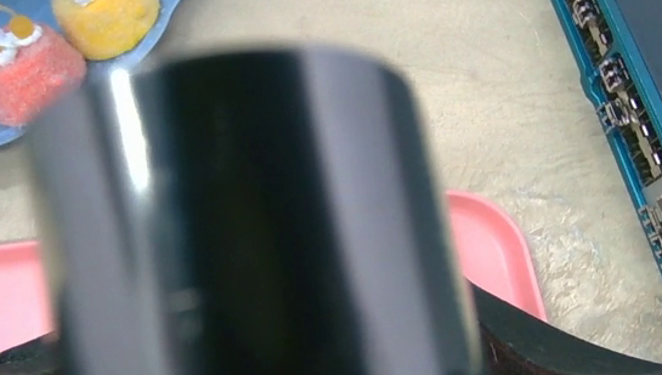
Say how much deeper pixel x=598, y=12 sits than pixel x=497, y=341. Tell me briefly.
Roughly 0.173 m.
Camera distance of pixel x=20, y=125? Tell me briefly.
Roughly 0.259 m.
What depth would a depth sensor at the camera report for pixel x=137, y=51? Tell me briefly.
About 0.281 m from the camera.
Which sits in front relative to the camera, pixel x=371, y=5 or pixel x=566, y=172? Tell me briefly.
Pixel x=566, y=172, it seems.
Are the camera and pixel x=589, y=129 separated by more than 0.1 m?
yes
